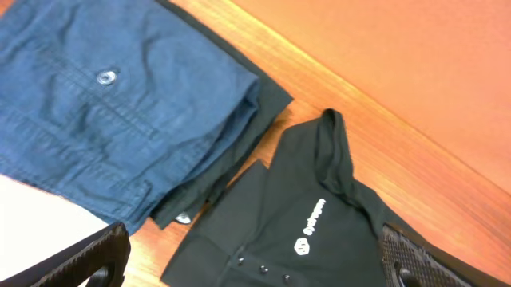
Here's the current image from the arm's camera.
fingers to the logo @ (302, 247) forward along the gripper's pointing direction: 21 centimetres
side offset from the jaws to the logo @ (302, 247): Right by 7 centimetres
